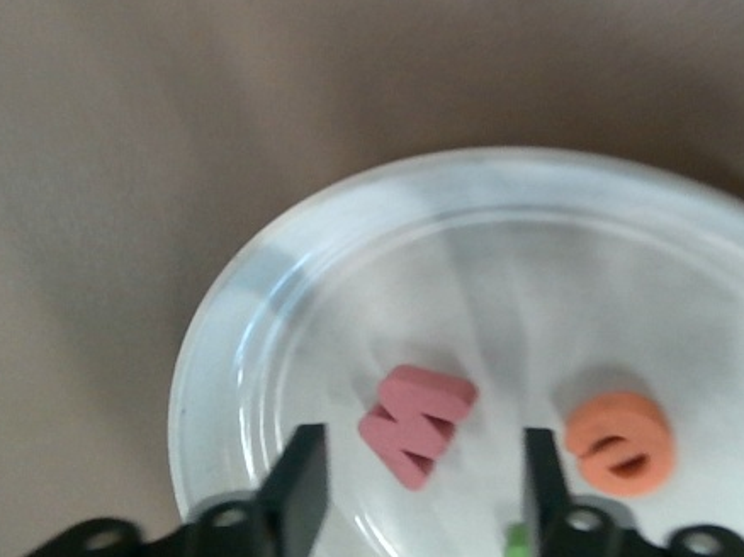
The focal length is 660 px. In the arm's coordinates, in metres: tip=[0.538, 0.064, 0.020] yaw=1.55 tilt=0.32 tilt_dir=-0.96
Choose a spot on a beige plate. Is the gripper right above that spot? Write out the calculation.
Beige plate: pixel (264, 272)
Going straight down, the gripper lands at: (440, 437)
Error right in the picture ≈ -0.041 m
Error up in the picture ≈ 0.047 m
Picture right, in the arm's axes = (cos(yaw), sin(yaw)) = (cos(1.55), sin(1.55)) = (0.021, 1.000)
Picture up, in the arm's axes = (-sin(yaw), cos(yaw)) = (-1.000, 0.021)
Move = error right · picture right + error up · picture up = -0.041 · (0.021, 1.000) + 0.047 · (-1.000, 0.021) = (-0.048, -0.040) m
Target = tip + move = (0.538, 0.064) + (-0.048, -0.040) = (0.490, 0.024) m
Length of the move = √((-0.048)² + (-0.040)²) = 0.062 m
Lined up (within 0.02 m)? 0.062 ≥ 0.02, so no
